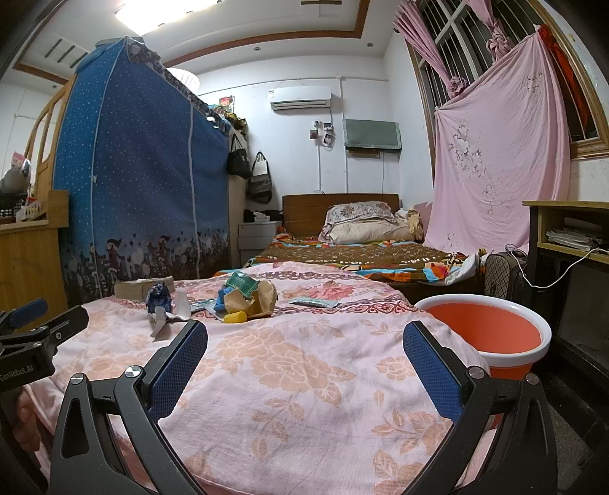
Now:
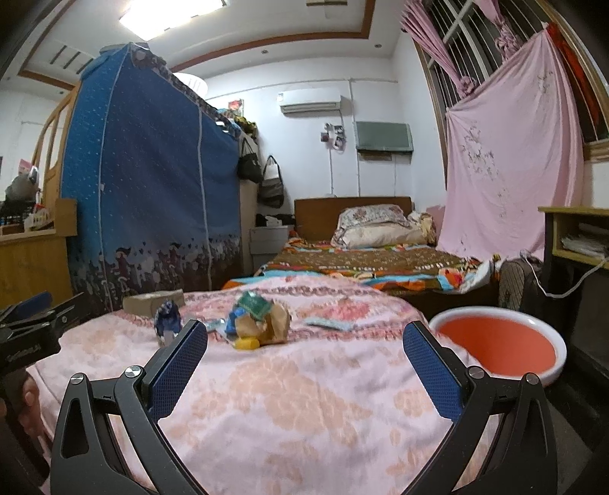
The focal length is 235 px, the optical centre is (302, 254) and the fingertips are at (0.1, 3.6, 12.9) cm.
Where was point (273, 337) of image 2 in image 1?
[260, 312]
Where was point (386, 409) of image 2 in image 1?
[369, 373]
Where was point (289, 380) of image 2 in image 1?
[275, 346]
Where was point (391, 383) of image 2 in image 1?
[374, 351]
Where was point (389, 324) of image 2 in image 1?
[372, 302]
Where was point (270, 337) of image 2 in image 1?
[257, 312]
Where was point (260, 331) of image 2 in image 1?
[248, 305]
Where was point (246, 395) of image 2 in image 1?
[234, 358]
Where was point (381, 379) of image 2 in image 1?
[364, 348]
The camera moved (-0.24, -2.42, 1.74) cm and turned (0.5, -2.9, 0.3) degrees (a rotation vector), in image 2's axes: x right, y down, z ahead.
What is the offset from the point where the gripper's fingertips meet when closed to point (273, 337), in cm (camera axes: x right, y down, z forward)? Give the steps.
Same point in image 1: (260, 312)
Lens distortion: too large to triangulate
Depth ≈ 25.2 cm
Right of the camera ≈ -3.2 cm
Down from the camera ≈ 9.4 cm
Offset = (right, down, depth) − fingertips = (-3.2, 9.4, 25.2) − (0.1, 3.6, 12.9) = (-3.3, 5.8, 12.3) cm
Between the fingers? no
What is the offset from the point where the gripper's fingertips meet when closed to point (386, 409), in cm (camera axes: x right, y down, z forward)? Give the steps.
Same point in image 1: (369, 373)
Lens distortion: too large to triangulate
Depth ≈ 14.7 cm
Right of the camera ≈ 6.6 cm
Down from the camera ≈ 12.2 cm
Offset = (right, down, depth) − fingertips = (6.6, 12.2, 14.7) − (0.1, 3.6, 12.9) = (6.5, 8.6, 1.8) cm
Between the fingers? no
